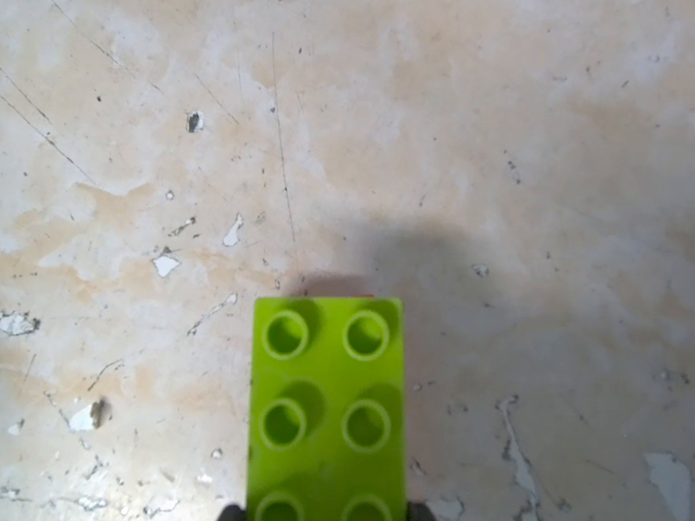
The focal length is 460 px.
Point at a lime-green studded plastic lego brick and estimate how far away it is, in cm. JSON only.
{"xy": [325, 485], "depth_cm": 8.3}
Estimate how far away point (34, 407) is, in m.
0.148
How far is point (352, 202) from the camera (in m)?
0.146
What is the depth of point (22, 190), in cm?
15.8
